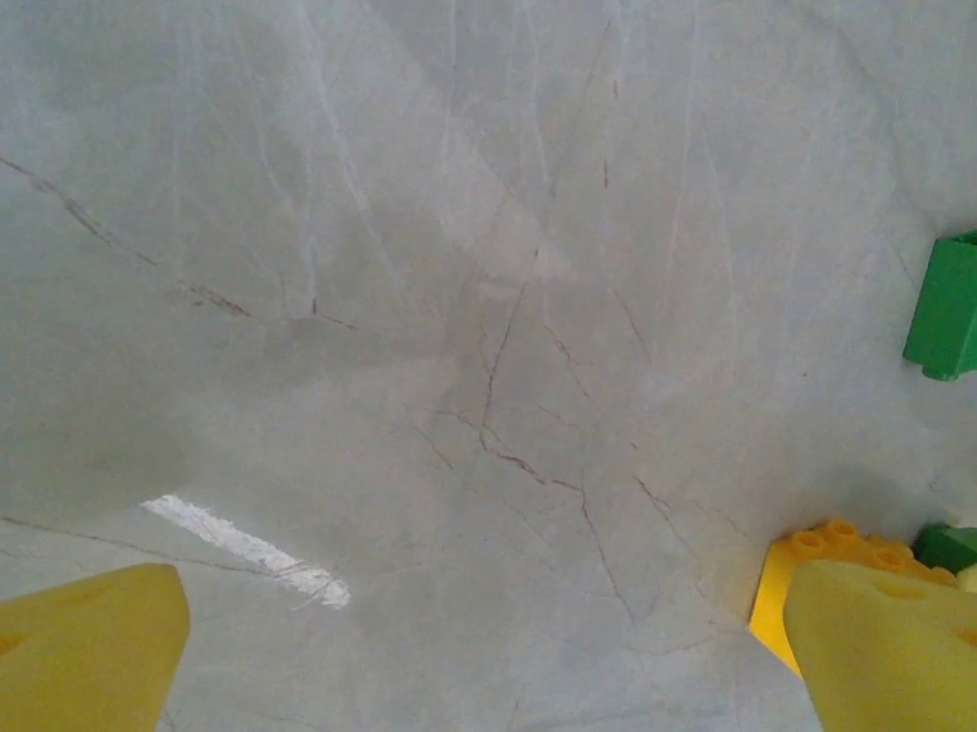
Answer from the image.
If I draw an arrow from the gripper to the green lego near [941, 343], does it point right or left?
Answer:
right
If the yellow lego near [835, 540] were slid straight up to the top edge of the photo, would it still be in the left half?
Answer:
no
